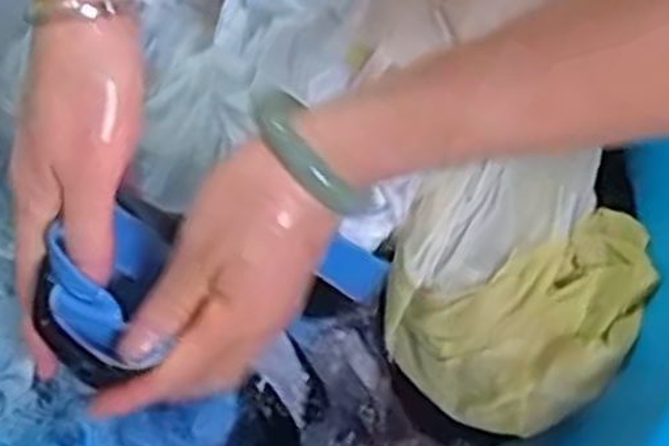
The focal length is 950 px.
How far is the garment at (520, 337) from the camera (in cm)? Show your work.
Opposite edges: (384, 292), (654, 292)
Actual size ≈ 15.4 cm
Size in pixels = 654 - 384 = 270 px
Depth = focal length × actual size / size in pixels = 950 × 15.4 / 270 = 54.2 cm
